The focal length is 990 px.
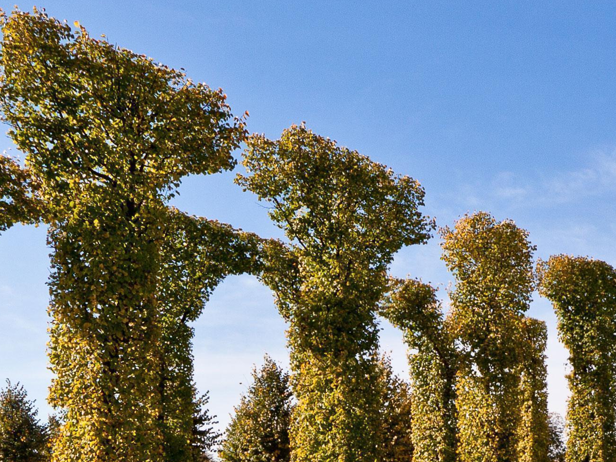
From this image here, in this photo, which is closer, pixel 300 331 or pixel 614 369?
pixel 300 331

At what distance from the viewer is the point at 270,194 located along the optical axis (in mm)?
19934

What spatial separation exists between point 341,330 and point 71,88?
7295 mm

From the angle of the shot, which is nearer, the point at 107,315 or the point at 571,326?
the point at 107,315

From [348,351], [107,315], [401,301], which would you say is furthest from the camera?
[401,301]

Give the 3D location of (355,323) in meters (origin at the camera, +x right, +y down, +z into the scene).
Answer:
(0.89, 1.82, 19.64)

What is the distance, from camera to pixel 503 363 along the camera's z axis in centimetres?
2393

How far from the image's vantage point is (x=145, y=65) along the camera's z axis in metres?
15.9

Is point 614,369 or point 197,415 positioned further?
point 197,415

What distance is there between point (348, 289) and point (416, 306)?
5.32 m

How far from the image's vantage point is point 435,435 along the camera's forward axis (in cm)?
2597

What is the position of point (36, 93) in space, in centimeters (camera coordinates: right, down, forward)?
(-435, -221, 1556)

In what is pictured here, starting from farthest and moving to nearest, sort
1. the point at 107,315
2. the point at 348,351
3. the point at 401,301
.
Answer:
the point at 401,301 → the point at 348,351 → the point at 107,315

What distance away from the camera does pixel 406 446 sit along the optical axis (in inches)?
1734

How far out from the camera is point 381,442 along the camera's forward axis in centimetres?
3638

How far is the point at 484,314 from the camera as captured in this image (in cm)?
2421

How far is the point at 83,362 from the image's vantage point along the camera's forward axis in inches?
598

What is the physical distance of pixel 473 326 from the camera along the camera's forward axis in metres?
24.1

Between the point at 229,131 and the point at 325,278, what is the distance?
14.3ft

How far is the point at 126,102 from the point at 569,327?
16.8 m

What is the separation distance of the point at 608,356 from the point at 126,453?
17.5 metres

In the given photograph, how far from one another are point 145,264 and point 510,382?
11.5 m

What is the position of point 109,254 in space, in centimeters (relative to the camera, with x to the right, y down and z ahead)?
(-313, 38, 1538)
